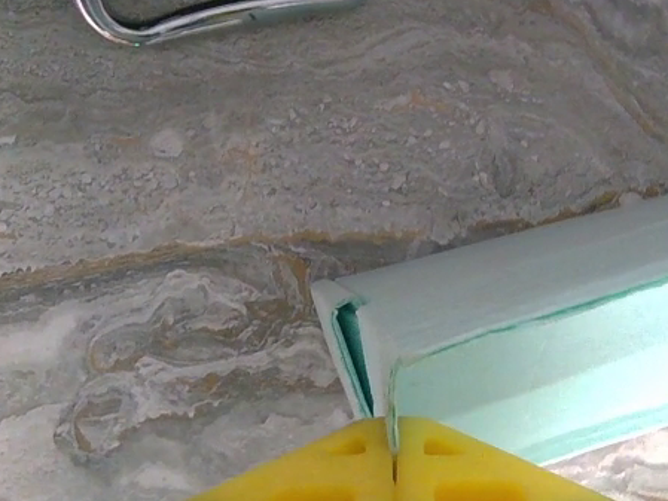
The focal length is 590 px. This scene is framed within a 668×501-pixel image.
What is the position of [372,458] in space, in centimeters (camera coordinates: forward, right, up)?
(7.7, 0.5, -2.7)

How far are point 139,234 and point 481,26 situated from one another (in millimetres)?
148

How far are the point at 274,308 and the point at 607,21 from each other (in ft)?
0.565

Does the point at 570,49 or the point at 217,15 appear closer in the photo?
the point at 217,15

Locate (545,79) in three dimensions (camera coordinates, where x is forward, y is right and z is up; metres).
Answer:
(0.219, 0.082, 0.067)

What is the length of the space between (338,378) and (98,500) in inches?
3.55

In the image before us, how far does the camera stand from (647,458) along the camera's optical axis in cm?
22.2

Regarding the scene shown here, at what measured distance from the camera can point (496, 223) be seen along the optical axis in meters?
0.218

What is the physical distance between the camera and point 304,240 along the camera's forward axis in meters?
0.212

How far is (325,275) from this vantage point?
0.698 feet

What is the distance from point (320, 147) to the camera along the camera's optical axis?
0.698ft

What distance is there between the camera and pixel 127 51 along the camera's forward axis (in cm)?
20.8

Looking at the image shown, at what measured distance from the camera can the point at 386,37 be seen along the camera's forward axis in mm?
215

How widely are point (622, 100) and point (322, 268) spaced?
13.7 centimetres

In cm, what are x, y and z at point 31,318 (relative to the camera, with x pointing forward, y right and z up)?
(20.5, -10.1, -2.3)

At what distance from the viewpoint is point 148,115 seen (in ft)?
0.683

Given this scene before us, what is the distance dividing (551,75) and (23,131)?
19.3cm

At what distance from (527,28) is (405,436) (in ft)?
0.619

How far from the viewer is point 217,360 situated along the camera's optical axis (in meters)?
0.210
